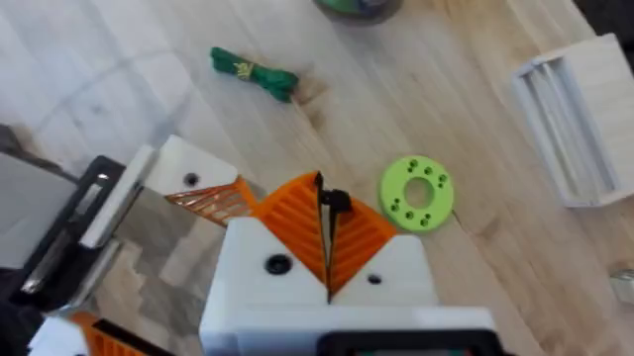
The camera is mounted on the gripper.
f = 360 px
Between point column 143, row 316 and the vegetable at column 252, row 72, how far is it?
About 29.5 cm
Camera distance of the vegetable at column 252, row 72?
About 41.3 cm
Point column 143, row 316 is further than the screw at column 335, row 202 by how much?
About 21.0 cm
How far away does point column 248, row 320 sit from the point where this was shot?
About 10.8 cm
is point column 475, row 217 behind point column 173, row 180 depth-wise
Yes
